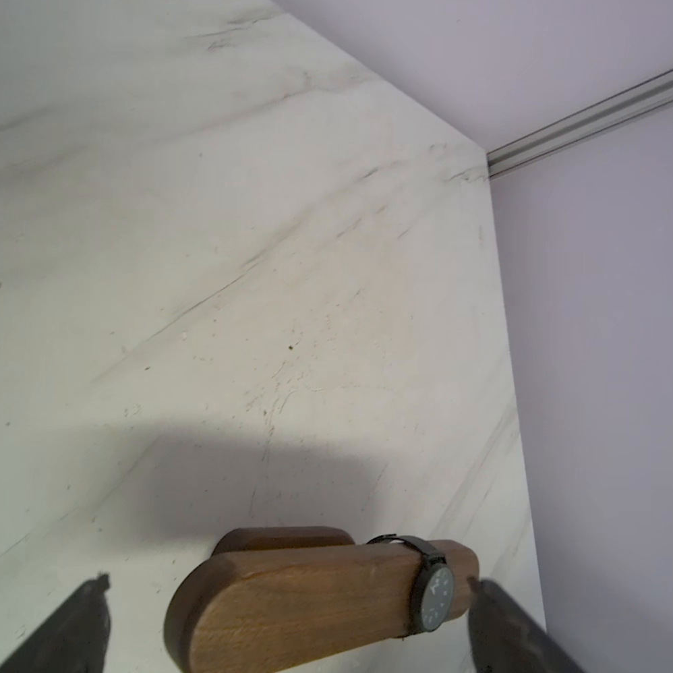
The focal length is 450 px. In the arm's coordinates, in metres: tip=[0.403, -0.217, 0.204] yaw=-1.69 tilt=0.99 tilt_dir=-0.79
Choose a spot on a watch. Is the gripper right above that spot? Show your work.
Watch: pixel (433, 583)
Going straight down, the gripper lands at: (40, 530)
Offset right in the picture ≈ 0.208 m
Offset up in the picture ≈ -0.040 m
Picture right, in the arm's axes = (cos(yaw), sin(yaw)) = (cos(-1.69), sin(-1.69)) = (-0.119, -0.993)
Picture up, in the arm's axes = (-sin(yaw), cos(yaw)) = (0.993, -0.119)
Move = offset right × picture right + offset up × picture up = 0.208 × (-0.119, -0.993) + (-0.040) × (0.993, -0.119) = (-0.064, -0.202) m
Goal = tip + move = (0.403, -0.217) + (-0.064, -0.202) = (0.339, -0.419) m
Length of the move = √((-0.064)² + (-0.202)²) = 0.212 m
Lined up (within 0.02 m)? 0.212 ≥ 0.02, so no
